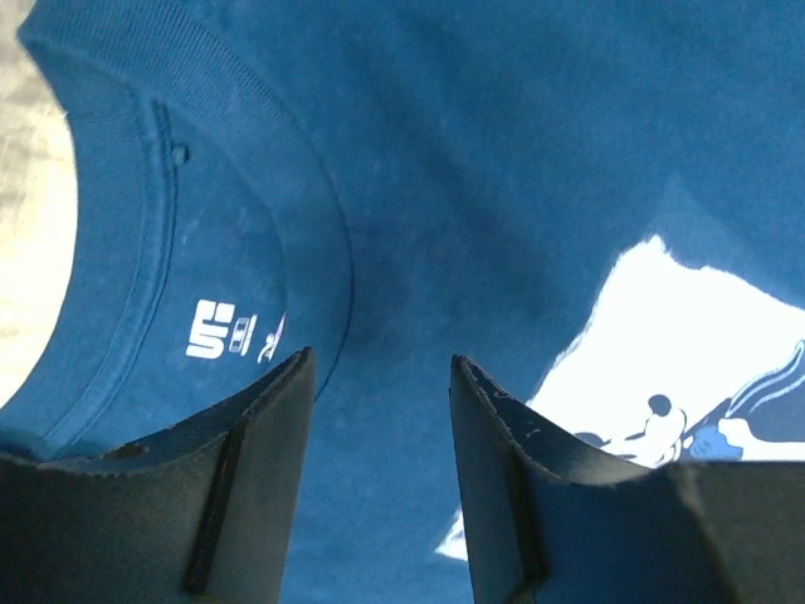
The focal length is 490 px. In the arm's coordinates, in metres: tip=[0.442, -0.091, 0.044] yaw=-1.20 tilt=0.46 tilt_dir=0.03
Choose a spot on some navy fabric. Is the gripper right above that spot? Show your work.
Navy fabric: pixel (457, 162)
Where the gripper would land: (371, 319)
Error right in the image ≈ 0.028 m
Error up in the image ≈ 0.055 m
Image right, in the arm's axes = (cos(yaw), sin(yaw)) = (cos(-1.20), sin(-1.20)) = (0.362, -0.932)
Image up, in the arm's axes = (-sin(yaw), cos(yaw)) = (0.932, 0.362)
Move = error right × image right + error up × image up = 0.028 × (0.362, -0.932) + 0.055 × (0.932, 0.362) = (0.061, -0.006) m
Target = tip + move = (0.442, -0.091) + (0.061, -0.006) = (0.503, -0.097) m
Length of the move = √(0.061² + (-0.006)²) = 0.061 m
Lined up (within 0.02 m)? 0.061 ≥ 0.02, so no
